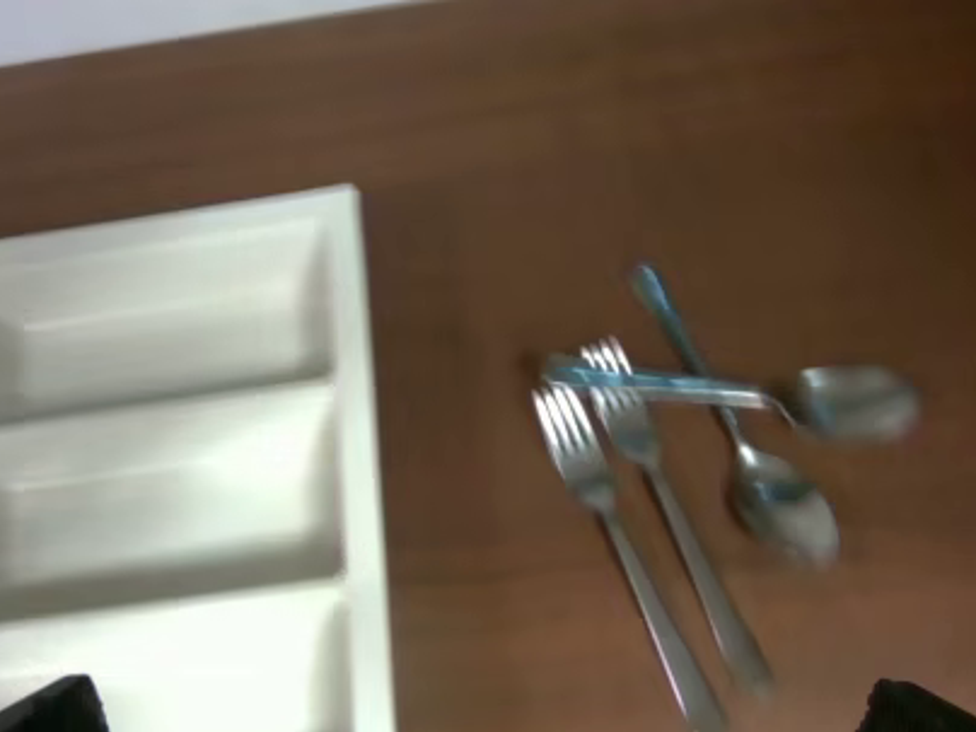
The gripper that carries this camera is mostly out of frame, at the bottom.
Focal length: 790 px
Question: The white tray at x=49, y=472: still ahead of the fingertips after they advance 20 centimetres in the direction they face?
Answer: yes

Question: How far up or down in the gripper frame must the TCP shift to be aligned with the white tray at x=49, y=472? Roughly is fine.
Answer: 13 centimetres down

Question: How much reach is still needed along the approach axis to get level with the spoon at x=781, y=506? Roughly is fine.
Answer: 27 centimetres

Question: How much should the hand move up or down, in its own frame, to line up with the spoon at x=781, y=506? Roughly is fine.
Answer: 12 centimetres down

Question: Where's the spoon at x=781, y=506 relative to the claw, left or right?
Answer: right

